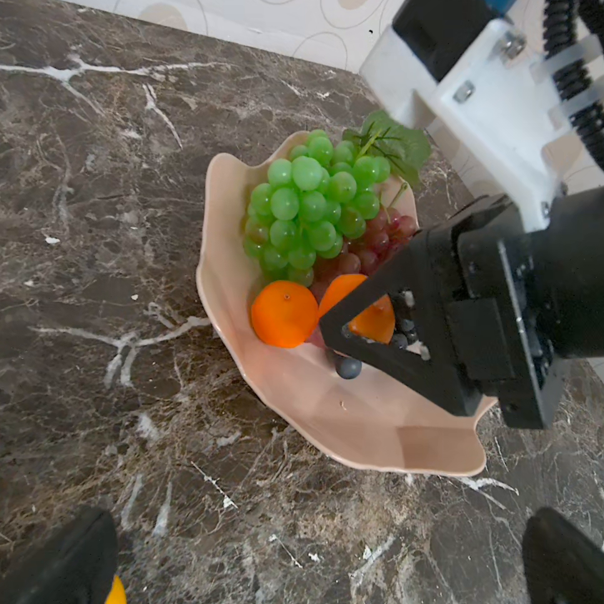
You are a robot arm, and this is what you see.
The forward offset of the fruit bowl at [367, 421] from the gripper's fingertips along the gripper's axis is 151 mm.
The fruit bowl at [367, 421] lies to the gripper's right.
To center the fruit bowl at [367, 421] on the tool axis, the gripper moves 35 mm to the right and 107 mm down.
